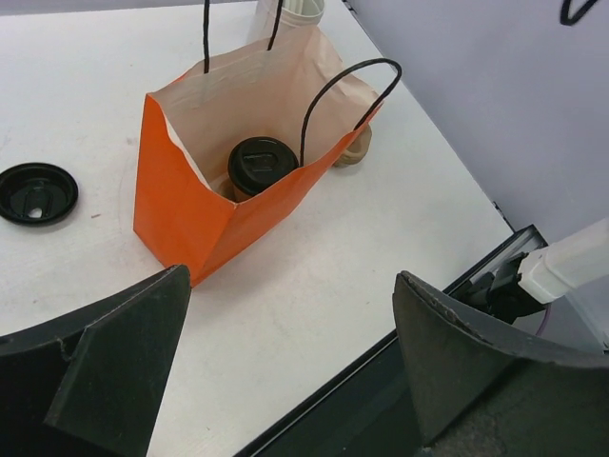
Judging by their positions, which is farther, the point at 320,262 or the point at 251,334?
the point at 320,262

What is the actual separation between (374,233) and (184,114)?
1.337 feet

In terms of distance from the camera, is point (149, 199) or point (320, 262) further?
point (320, 262)

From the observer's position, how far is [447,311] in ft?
0.317

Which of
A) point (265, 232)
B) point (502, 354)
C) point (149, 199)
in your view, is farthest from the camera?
point (265, 232)

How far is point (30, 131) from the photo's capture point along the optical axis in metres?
0.495

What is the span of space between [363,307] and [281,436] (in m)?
0.218

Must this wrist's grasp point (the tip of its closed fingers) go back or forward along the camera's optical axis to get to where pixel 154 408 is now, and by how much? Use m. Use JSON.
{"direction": "back", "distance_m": 0.032}

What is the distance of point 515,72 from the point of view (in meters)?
0.728

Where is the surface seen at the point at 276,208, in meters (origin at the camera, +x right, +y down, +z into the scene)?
(-0.028, -0.026, 0.400)

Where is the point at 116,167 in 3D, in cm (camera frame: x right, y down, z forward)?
(-26.1, -9.2, 52.1)

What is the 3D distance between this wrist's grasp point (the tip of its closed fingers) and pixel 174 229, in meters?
0.266

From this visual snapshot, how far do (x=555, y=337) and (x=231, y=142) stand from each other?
71.3 centimetres

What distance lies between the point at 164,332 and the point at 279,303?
41.6 cm

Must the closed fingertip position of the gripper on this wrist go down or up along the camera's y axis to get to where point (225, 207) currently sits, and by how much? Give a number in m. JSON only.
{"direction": "up", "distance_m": 0.036}

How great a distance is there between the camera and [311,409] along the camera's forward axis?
1.615 ft

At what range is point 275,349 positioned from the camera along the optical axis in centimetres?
50.5

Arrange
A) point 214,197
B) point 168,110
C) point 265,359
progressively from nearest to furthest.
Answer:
1. point 214,197
2. point 168,110
3. point 265,359

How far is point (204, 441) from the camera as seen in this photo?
43.0 cm

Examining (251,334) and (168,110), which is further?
(251,334)

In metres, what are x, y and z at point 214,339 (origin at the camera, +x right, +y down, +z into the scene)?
(-0.113, 0.137, 0.480)

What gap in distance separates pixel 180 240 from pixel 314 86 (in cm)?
22.4

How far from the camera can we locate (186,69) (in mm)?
637

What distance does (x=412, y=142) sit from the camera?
0.789 meters

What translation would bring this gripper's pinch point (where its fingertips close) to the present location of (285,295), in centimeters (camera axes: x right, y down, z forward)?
(-1.9, 7.4, 39.3)

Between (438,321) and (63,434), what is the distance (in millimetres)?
89

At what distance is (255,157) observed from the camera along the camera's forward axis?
0.457 metres
